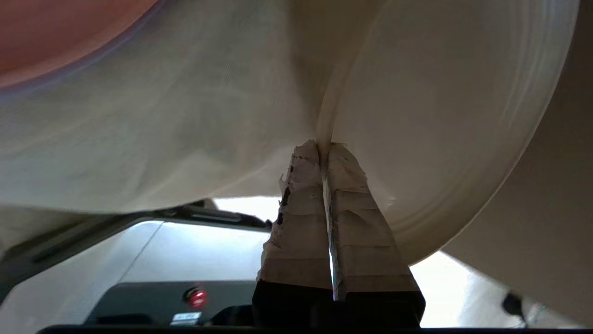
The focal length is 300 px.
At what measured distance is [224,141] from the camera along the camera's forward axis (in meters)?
0.149

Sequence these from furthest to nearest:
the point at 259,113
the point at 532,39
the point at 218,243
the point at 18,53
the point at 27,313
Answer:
the point at 218,243
the point at 27,313
the point at 532,39
the point at 259,113
the point at 18,53

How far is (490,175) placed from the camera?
0.729 ft

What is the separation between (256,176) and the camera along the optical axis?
176 millimetres

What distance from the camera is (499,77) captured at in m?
0.200

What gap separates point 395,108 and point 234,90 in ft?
0.316

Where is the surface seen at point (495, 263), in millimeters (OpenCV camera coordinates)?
(168, 78, 255)

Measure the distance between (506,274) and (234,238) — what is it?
13.77 inches

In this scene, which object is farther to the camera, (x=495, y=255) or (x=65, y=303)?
(x=65, y=303)

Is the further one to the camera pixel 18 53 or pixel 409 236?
pixel 409 236

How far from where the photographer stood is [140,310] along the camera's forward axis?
42.0cm

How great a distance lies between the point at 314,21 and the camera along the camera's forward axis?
0.146 m

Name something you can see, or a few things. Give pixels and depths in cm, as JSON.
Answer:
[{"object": "plate", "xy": [440, 116], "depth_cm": 19.9}]

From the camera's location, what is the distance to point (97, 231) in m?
0.363

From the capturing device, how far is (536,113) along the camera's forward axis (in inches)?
8.21

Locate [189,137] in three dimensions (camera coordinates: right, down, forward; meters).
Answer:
(-0.049, -0.015, 0.136)

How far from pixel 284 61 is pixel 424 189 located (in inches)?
5.40

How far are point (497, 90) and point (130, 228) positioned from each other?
1.317ft
